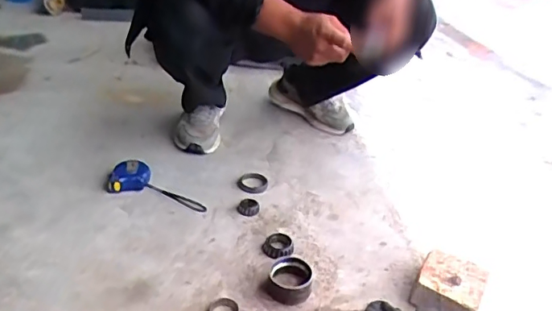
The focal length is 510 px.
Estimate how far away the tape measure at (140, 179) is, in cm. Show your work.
Edges: (105, 185), (206, 207)
Physical size ≈ 21.5 cm
Apparent size = √((206 - 105)² + (207 - 185)²) = 103 px
Depth = focal length · physical size / apparent size = 510 · 21.5 / 103 = 106.5 cm
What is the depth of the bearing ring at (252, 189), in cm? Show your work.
Edges: (236, 183), (268, 183)
Physical size ≈ 7.2 cm
Apparent size = 268 - 236 = 32 px
Depth = focal length · physical size / apparent size = 510 · 7.2 / 32 = 114.8 cm
